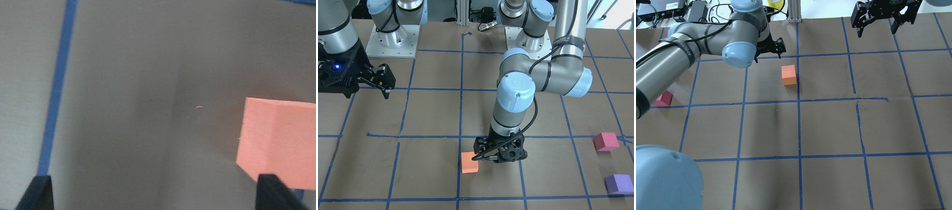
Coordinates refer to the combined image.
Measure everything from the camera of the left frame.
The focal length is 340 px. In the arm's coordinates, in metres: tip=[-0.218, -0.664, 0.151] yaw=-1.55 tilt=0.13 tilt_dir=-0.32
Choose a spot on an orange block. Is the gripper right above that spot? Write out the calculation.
Orange block: pixel (293, 143)
Going straight down, the gripper lands at: (138, 131)
Gap right in the image ≈ 0.113 m
Gap up in the image ≈ -0.001 m
Image right, in the arm's axes = (cos(yaw), sin(yaw)) = (cos(-1.55), sin(-1.55)) = (0.021, -1.000)
Image up, in the arm's axes = (-sin(yaw), cos(yaw)) = (1.000, 0.021)
Move = gap right × image right + gap up × image up = 0.113 × (0.021, -1.000) + (-0.001) × (1.000, 0.021) = (0.001, -0.113) m
New position = tip + move = (-0.218, -0.664) + (0.001, -0.113) = (-0.217, -0.777) m
Length of the move = √(0.001² + (-0.113)²) = 0.113 m
Lined up (within 0.02 m)? 0.113 ≥ 0.02, so no
